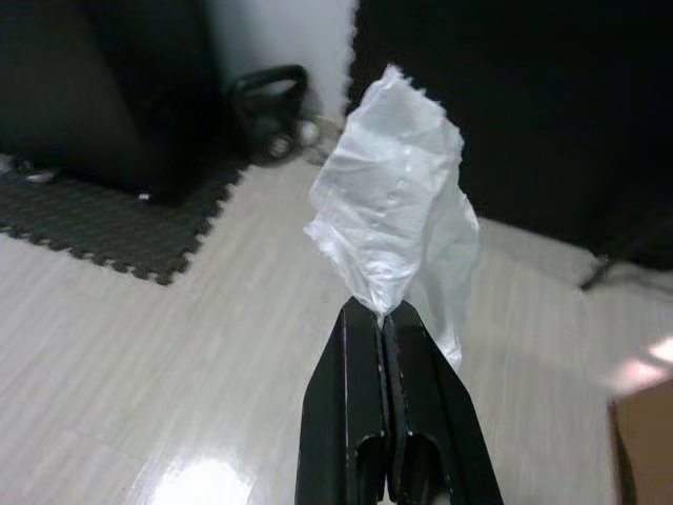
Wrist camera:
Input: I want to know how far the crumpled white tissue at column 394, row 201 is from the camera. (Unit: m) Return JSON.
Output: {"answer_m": 0.102}
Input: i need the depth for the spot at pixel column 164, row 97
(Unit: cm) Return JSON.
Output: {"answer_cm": 86.5}
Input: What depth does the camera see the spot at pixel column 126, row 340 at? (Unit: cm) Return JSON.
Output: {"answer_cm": 84.7}
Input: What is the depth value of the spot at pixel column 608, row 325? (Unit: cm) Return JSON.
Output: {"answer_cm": 92.6}
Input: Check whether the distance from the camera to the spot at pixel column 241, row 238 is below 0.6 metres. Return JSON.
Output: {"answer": false}
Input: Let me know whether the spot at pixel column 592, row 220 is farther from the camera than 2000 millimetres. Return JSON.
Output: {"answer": false}
